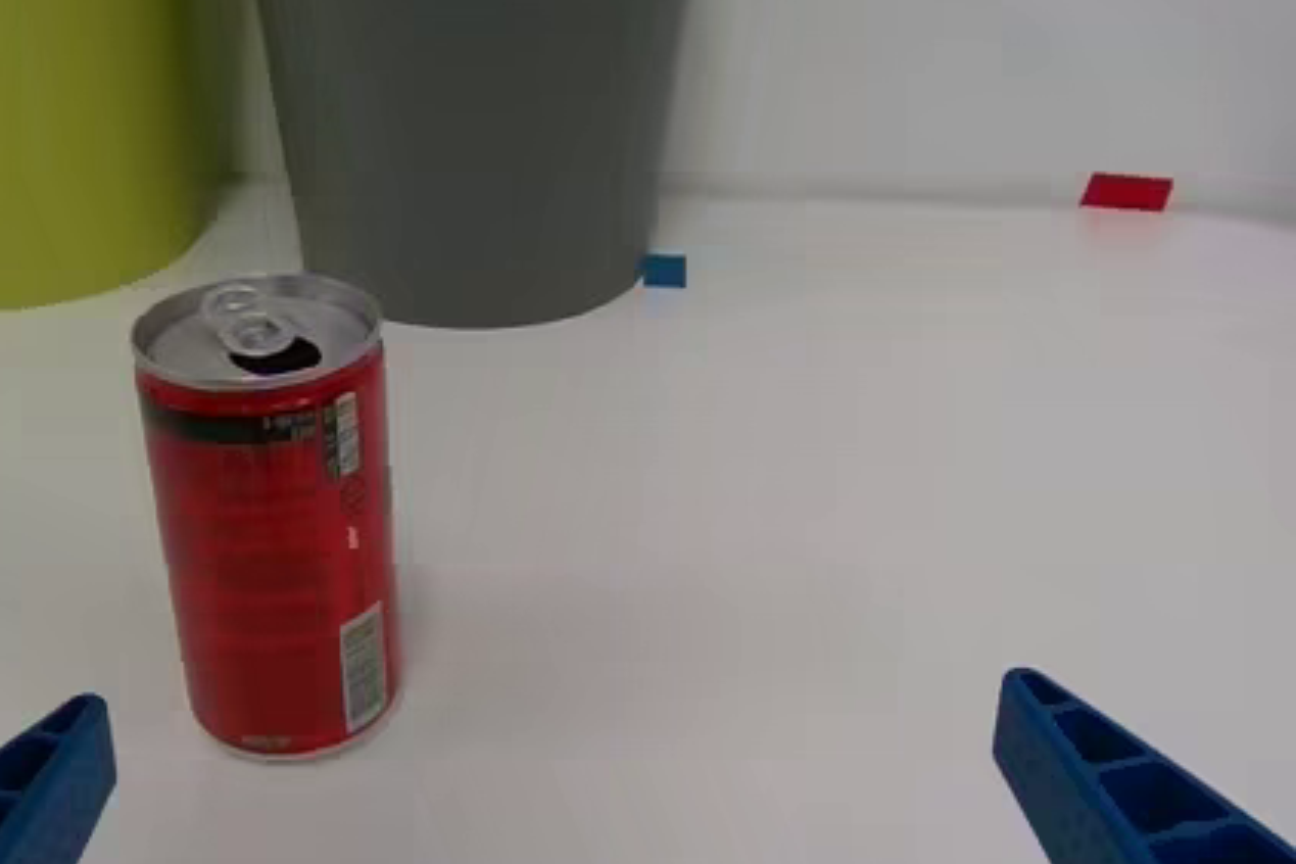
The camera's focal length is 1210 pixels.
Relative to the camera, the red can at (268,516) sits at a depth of 10 inches.
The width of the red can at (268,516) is 2 inches.
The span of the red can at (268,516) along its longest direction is 4 inches.
